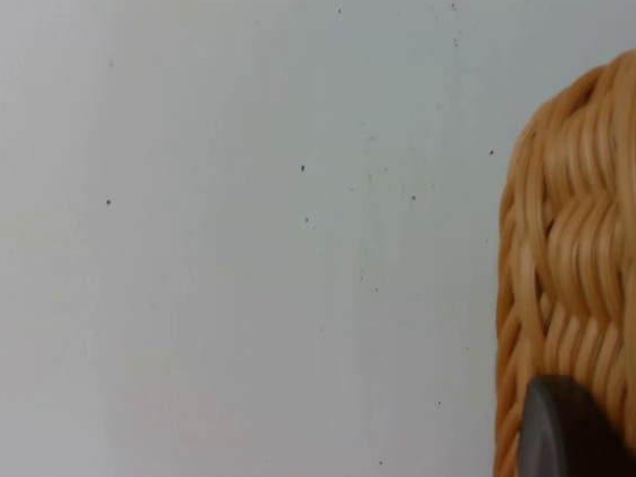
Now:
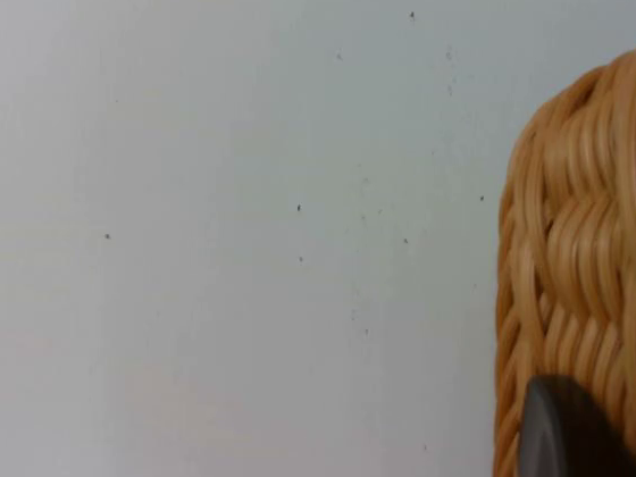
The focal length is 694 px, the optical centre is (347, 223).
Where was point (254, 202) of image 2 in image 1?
[257, 163]
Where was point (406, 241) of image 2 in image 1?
[414, 198]
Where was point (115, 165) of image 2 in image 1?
[113, 129]
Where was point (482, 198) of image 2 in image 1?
[491, 152]
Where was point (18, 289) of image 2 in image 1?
[21, 258]
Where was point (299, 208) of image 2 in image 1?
[303, 168]
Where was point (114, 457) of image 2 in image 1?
[126, 423]
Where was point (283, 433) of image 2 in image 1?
[296, 395]
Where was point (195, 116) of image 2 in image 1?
[193, 76]
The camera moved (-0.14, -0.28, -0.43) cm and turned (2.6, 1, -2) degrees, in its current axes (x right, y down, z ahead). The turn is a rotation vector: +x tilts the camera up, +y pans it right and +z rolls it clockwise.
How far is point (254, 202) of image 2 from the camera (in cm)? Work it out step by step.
Same point in image 1: (257, 163)
Lens distortion: small
With the camera's turn undone = (257, 163) rotated by (-2.6, -1, 2) degrees = (247, 191)
Disparity in y = 191 − 202 = -11 px
Pixels from centre = 191 − 223 = -32 px
Depth = (focal length × move down − pixels from centre × move ahead) / disparity = (694 × (-0.28) − (-32) × (-0.43)) / (-11) = (-194.32 − 13.76) / (-11) = -208.08 / (-11) = 18.9 cm
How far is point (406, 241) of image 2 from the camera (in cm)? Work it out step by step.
Same point in image 1: (414, 198)
Lens distortion: small
With the camera's turn undone = (414, 198) rotated by (-2.6, -1, 2) degrees = (402, 232)
Disparity in y = 232 − 241 = -9 px, too small to triangulate
Estimated depth ≈ 21.4 cm
